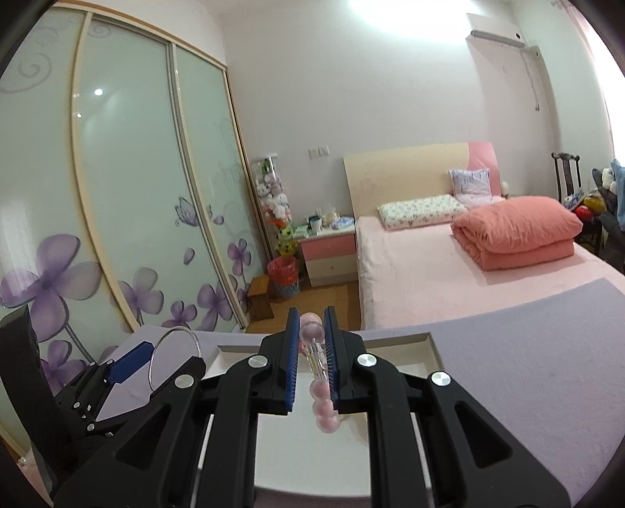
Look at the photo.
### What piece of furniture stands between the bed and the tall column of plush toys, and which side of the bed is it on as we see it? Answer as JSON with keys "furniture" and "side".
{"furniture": "nightstand", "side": "left"}

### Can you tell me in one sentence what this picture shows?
A black two-fingered gripper holds a string of pink beads above a white tray in a bedroom with a pink bed and a wardrobe decorated with purple flowers.

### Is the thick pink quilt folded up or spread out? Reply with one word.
Folded

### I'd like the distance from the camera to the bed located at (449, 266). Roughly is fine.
1050 millimetres.

